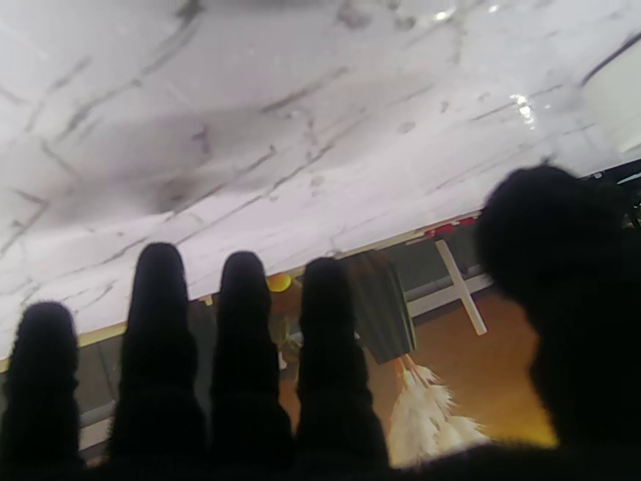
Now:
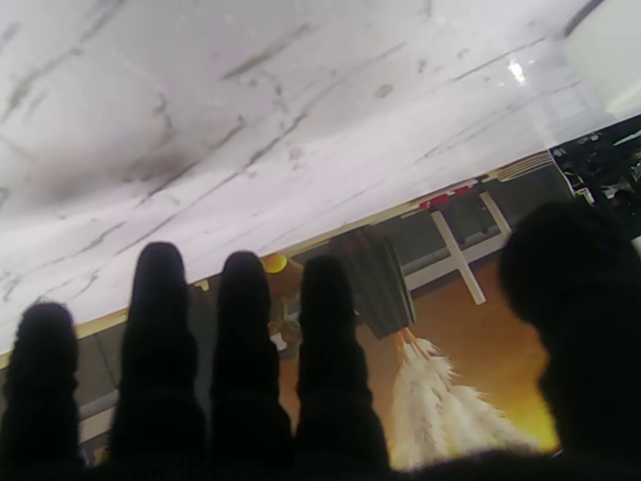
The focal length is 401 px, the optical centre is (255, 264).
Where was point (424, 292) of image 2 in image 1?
[425, 320]
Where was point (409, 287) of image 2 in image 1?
[411, 314]
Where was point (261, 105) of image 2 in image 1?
[293, 136]
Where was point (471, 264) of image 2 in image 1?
[473, 294]
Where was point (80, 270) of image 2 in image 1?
[98, 280]
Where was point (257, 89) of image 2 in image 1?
[291, 121]
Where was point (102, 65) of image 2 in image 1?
[156, 95]
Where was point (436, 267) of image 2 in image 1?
[438, 295]
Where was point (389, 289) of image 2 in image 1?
[391, 315]
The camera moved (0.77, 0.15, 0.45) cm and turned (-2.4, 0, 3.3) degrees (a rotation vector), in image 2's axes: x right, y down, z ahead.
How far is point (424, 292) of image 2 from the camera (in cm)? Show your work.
In image 1: (425, 320)
Lens distortion: small
Without the rotation = (425, 320) rotated by (2.4, 0, -3.3) degrees = (427, 293)
Shift in x = 427 − 424 = 3 px, too small to triangulate
Depth by eye ≈ 71.5 cm
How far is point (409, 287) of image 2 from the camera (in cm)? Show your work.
In image 1: (411, 314)
Lens distortion: small
Without the rotation = (411, 314) rotated by (2.4, 0, -3.3) degrees = (413, 288)
Shift in x = 413 − 409 = 4 px, too small to triangulate
Depth by eye ≈ 71.4 cm
